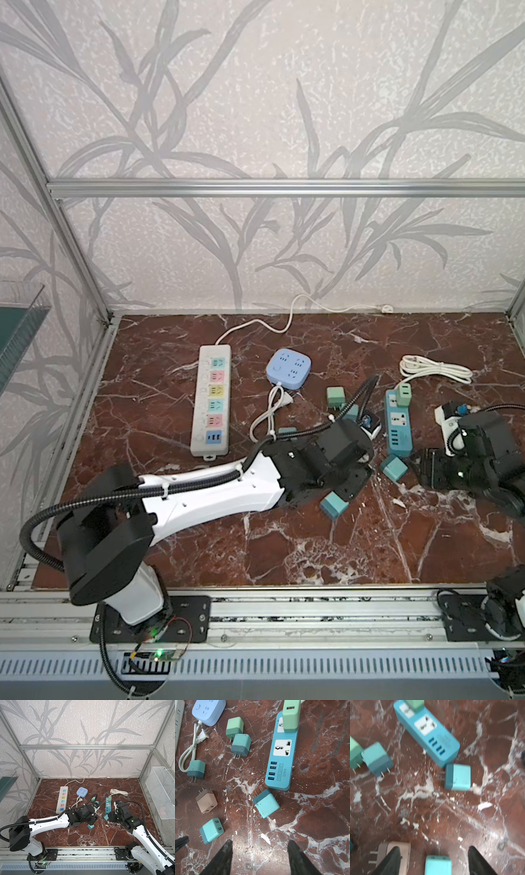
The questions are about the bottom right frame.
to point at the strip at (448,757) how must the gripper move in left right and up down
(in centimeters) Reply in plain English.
Aligning the claw with the strip at (448,757) in the end effector's frame takes 2.8 cm to the right and 3.7 cm up.
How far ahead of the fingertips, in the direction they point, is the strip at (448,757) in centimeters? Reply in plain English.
Measured along the approach axis, the fingertips are short of the strip at (448,757) by 15.1 cm.
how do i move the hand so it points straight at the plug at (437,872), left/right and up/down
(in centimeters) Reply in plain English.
To face the plug at (437,872) head-on, the hand should translate 0.6 cm to the right and 9.4 cm down.
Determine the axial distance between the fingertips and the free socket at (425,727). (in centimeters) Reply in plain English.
The gripper's remaining advance to be level with the free socket at (425,727) is 19.1 cm.
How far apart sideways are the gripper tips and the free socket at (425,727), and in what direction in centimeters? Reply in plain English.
The sideways correction needed to align the end effector with the free socket at (425,727) is 1.5 cm to the left.
